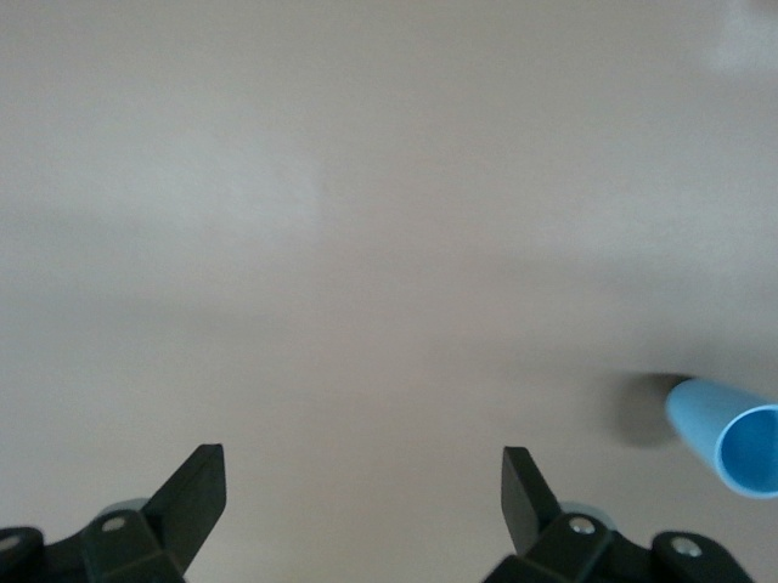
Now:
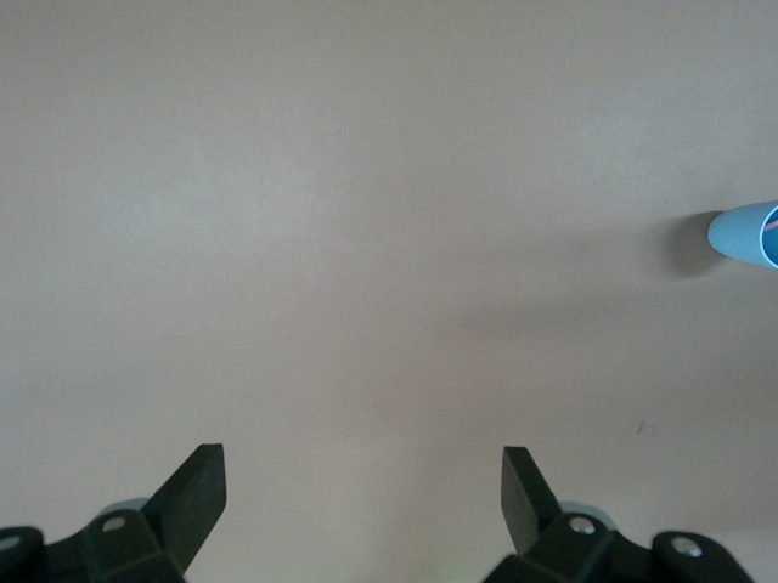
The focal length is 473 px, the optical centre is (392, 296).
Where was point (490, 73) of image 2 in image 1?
[443, 139]
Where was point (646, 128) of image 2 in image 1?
[620, 253]
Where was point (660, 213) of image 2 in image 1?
[614, 360]
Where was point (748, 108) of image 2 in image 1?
[751, 262]
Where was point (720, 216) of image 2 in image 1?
[685, 384]
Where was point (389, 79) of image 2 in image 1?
[318, 116]
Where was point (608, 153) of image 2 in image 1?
[566, 272]
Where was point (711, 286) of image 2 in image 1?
[656, 462]
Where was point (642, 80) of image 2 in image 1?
[629, 194]
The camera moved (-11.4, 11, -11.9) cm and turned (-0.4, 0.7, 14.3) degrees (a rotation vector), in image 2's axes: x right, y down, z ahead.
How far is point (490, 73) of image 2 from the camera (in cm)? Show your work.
In image 1: (443, 139)
Lens distortion: small
With the camera's turn undone = (443, 139) rotated by (0.4, -0.7, -14.3) degrees = (397, 128)
Shift in x = 397 - 490 = -93 px
Pixels from centre = 397 - 392 = 5 px
Depth = (focal length * move right - pixels from centre * move ahead) / shift = (473 * (-11.4) - 5 * (-11.9)) / (-93) = (-5392.2 - (-59.5)) / (-93) = -5332.7 / (-93) = 57.3 cm
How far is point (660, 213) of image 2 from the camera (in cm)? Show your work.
In image 1: (614, 360)
Lens distortion: small
With the camera's turn undone = (614, 360) rotated by (0.4, -0.7, -14.3) degrees = (615, 301)
Shift in y = 301 - 213 = 88 px
Pixels from centre = 301 - 296 = 5 px
Depth = (focal length * move down - pixels from centre * move ahead) / shift = (473 * 11 - 5 * (-11.9)) / 88 = (5203 - (-59.5)) / 88 = 5262.5 / 88 = 59.8 cm
